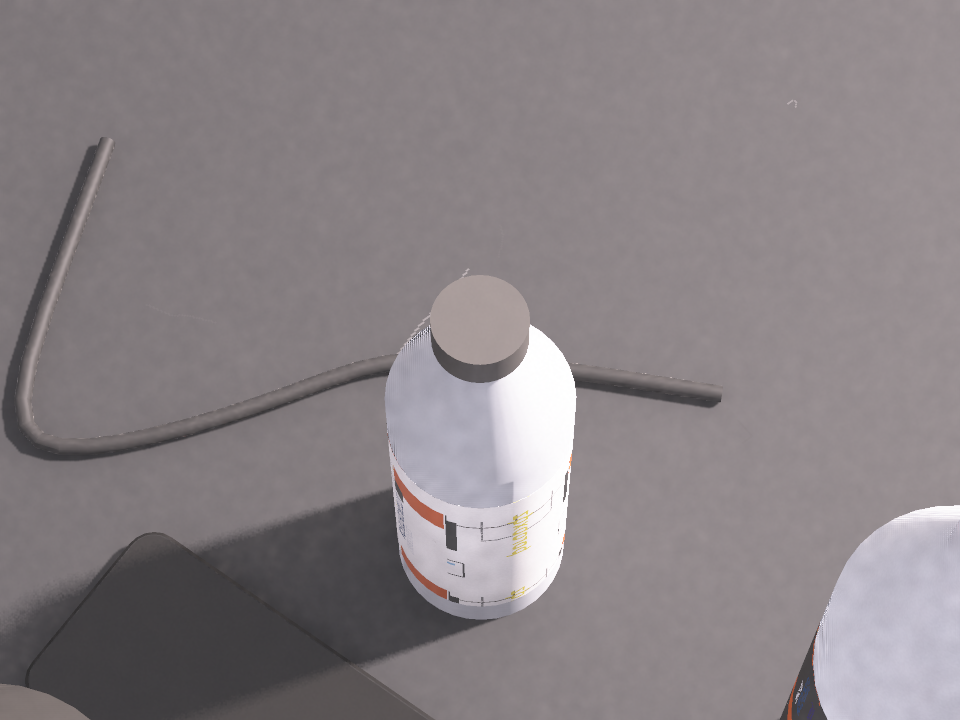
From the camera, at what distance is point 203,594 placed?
0.831 m

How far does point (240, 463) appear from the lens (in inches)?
33.93

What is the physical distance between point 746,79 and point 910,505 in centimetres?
19.6

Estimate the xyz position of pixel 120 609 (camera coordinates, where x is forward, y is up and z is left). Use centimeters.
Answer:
(82.8, -9.1, 13.1)

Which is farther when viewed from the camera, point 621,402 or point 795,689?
point 621,402

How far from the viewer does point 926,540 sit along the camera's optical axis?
0.607 meters

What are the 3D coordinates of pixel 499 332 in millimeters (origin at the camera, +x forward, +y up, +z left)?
(677, 8, -6)

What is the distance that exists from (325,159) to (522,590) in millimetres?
208

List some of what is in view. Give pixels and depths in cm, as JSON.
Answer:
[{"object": "bottle", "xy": [480, 452], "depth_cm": 70.8}]

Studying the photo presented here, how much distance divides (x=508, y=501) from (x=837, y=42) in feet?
1.010

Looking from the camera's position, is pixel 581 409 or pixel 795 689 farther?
pixel 581 409

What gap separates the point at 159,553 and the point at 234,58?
222 millimetres

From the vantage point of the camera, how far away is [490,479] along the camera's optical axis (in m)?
0.716

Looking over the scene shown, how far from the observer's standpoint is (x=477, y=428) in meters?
0.702

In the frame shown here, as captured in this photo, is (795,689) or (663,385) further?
(663,385)

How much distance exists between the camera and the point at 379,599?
2.751 feet

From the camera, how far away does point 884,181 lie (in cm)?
91.4

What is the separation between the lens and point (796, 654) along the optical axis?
0.829m
